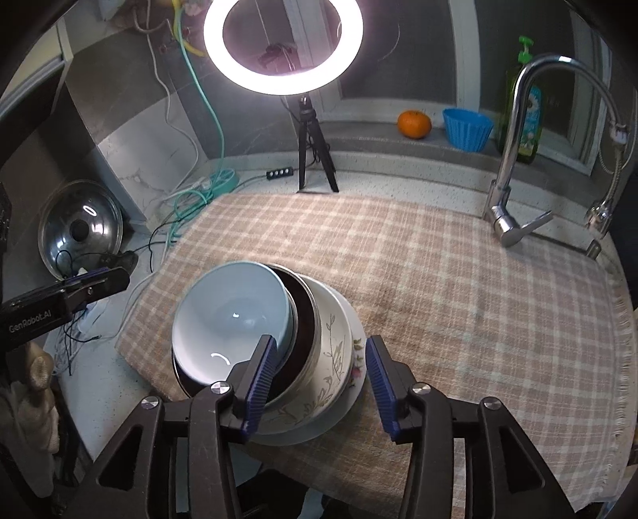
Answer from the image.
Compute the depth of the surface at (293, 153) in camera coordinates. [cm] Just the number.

56.8

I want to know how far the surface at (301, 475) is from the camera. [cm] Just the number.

19.8

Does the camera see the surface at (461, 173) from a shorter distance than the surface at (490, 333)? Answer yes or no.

no

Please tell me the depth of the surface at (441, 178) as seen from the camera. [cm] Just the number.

45.5

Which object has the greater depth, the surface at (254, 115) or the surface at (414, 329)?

surface at (254, 115)

